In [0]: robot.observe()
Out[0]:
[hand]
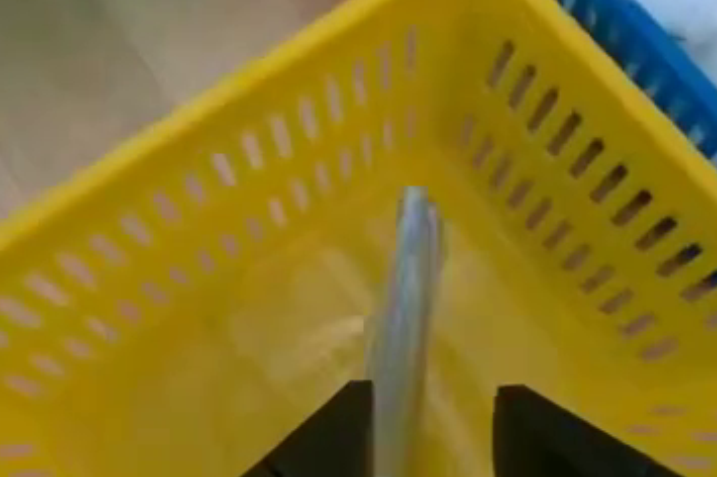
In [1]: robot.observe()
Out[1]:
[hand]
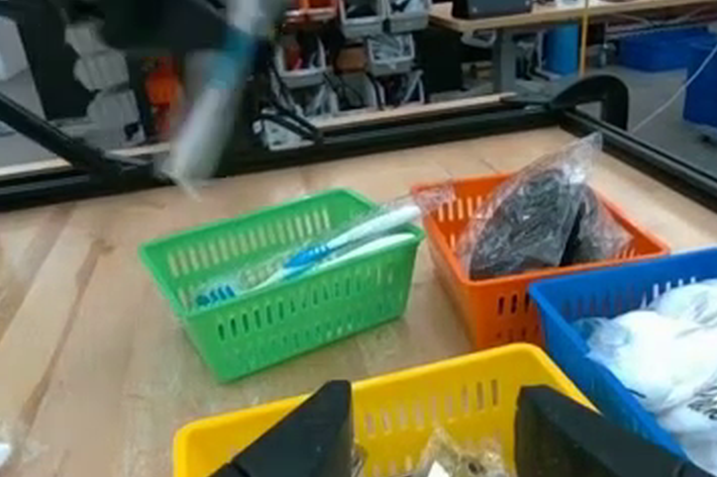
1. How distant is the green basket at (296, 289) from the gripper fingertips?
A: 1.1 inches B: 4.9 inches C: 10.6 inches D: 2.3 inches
C
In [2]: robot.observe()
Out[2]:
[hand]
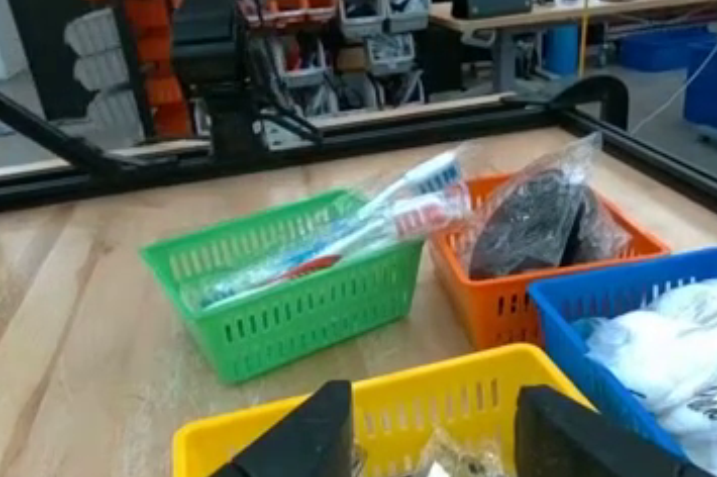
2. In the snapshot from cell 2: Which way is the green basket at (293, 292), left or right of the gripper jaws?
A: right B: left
B
